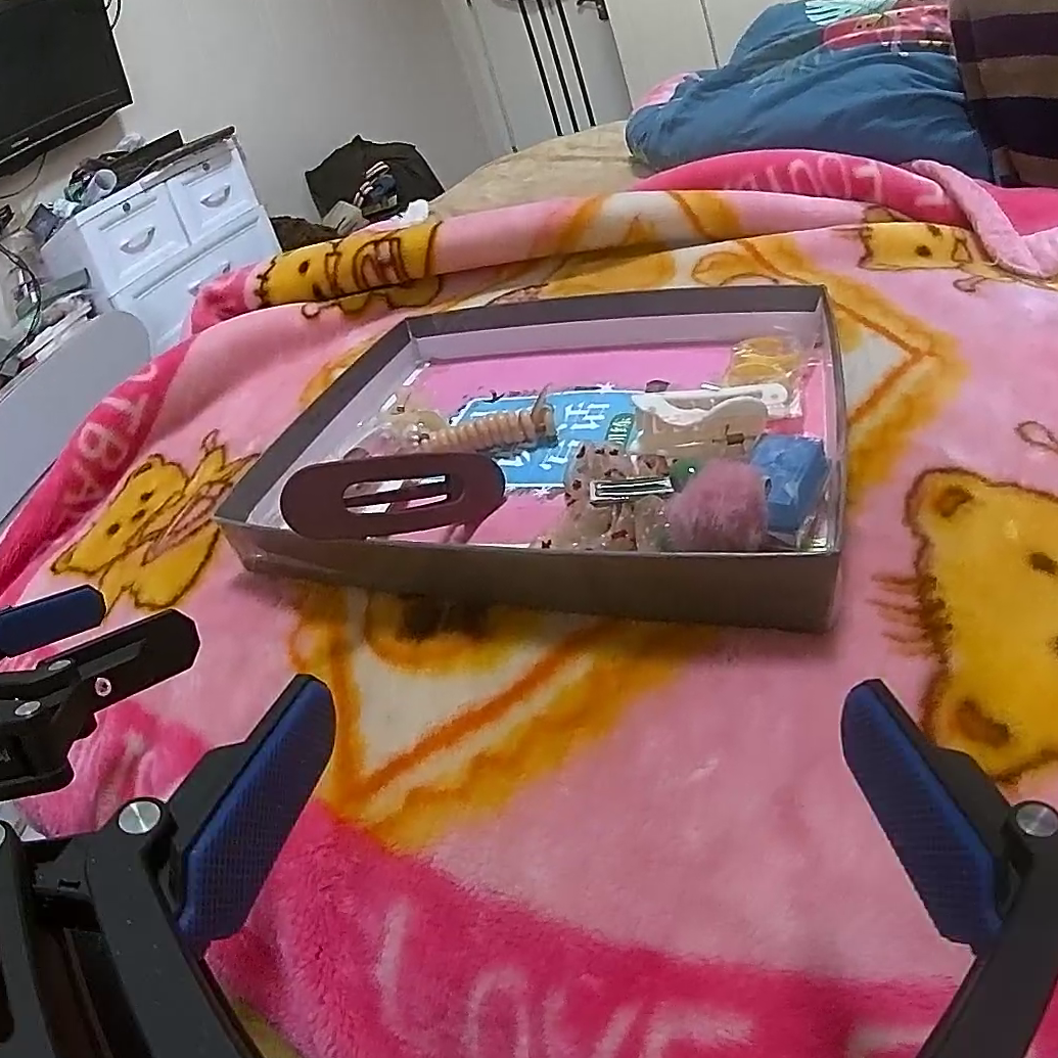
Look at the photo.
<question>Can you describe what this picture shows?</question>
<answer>A shallow open box of hair accessories and other small items sits on a pink blanket with yellow bears in a bedroom, with gripper jaws in the foreground.</answer>
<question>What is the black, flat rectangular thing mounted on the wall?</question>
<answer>A television</answer>
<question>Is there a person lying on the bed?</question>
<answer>No, nobody is visible.</answer>
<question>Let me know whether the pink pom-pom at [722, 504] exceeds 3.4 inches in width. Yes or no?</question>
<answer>no</answer>
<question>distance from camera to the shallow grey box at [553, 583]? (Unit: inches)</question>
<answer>9.1 inches</answer>
